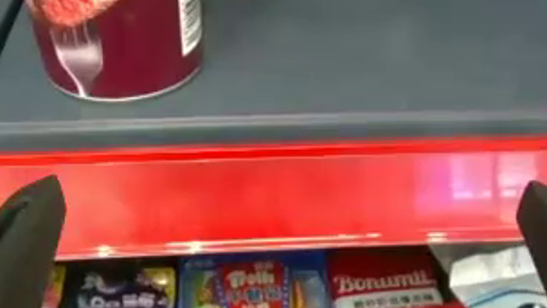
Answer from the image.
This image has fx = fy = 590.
> Judge whether the surface at <483, 191> lies more than 150 millimeters away from the camera. Answer in JSON.
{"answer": true}
> What distance is the surface at <198, 45> from the camera at? Measure in millimetres. No need to be exact. Answer in JSON.
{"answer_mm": 240}
> Which one is closer up, the surface at <65, 164> or the surface at <416, 2>? Answer in JSON.
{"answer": "surface at <65, 164>"}
> camera to the surface at <116, 213> distance pls
Measure in millimetres. No need to be exact. Answer in JSON.
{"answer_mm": 211}
> Is the surface at <53, 168> nearer than 100 millimeters to the camera or not? Answer in JSON.
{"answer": false}
> Can you estimate how far the surface at <416, 2> is from the surface at <198, 45>? Measure in millimetres. No need to be exact. Answer in JSON.
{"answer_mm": 119}
> Say the depth of the surface at <423, 231>. Measure in millimetres. No need to be exact. Answer in JSON.
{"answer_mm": 223}
